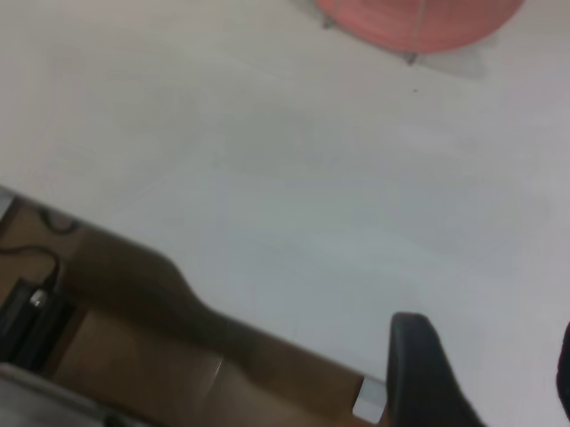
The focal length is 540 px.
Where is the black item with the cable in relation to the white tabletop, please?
Below it, beyond its edge.
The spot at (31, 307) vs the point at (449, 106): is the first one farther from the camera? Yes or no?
Yes
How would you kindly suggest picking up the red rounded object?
Grip its edge gently and keep it level.
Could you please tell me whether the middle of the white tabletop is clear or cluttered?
The middle of the white tabletop is clear.
